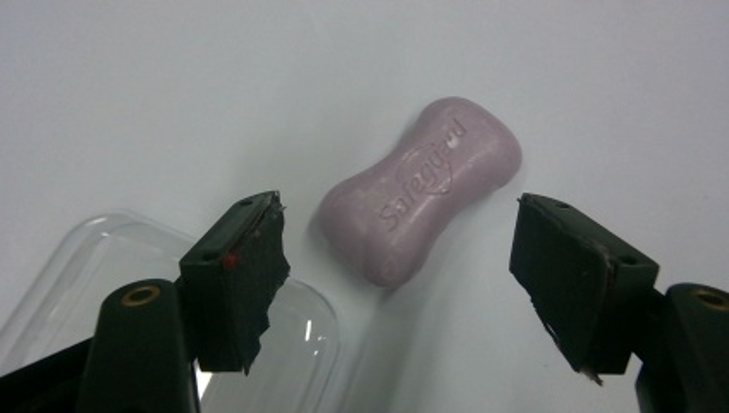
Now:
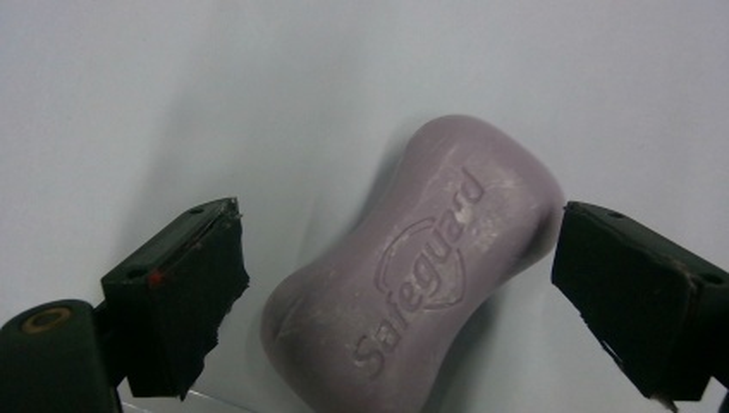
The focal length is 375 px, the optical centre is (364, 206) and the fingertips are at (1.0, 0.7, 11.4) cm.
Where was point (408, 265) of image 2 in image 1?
[417, 168]
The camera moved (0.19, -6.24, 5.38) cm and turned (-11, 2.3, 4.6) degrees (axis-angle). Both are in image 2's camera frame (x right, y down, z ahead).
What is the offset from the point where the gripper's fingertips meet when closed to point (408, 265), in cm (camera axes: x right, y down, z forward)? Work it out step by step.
Match in image 1: (417, 168)
Lens distortion: small
Corrected for the turn = (417, 168) rotated by (11, -2.3, -4.6) degrees = (397, 90)
Disparity in y = 90 − 265 = -175 px
Pixels from centre = 90 − 206 = -116 px
Depth = (focal length × move down − pixels from centre × move ahead) ÷ disparity = (375 × (-6.24) − (-116) × 5.38) ÷ (-175) = (-2340 − (-624.08)) ÷ (-175) = -1715.92 ÷ (-175) = 9.8 cm
Right of the camera = (x − centre x) × depth ÷ focal length = (408 − 364) × 9.8 ÷ 375 = 1.1 cm
Down from the camera = (y − centre y) × depth ÷ focal length = (265 − 206) × 9.8 ÷ 375 = 1.5 cm
Offset = (right, down, depth) − fingertips = (1.1, 1.5, 9.8) − (1.0, 0.7, 11.4) = (0.1, 0.8, -1.6) cm
Between the fingers? yes
